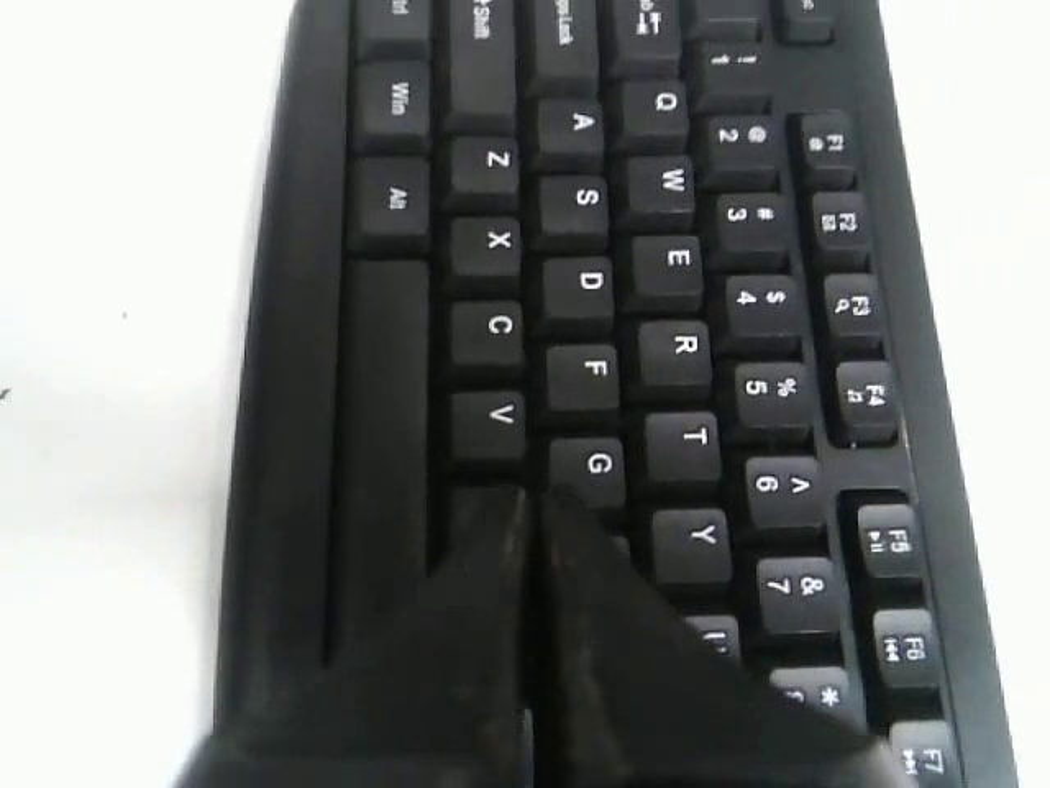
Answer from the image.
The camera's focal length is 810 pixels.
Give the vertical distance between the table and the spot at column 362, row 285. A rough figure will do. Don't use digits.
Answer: seventeen millimetres
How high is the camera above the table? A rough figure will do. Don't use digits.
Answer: one hundred seventy-six millimetres
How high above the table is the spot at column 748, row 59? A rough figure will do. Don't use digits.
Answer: twenty millimetres
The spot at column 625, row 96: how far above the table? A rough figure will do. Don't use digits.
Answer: twenty millimetres
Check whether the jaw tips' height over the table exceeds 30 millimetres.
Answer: yes
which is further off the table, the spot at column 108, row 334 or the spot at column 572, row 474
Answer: the spot at column 572, row 474
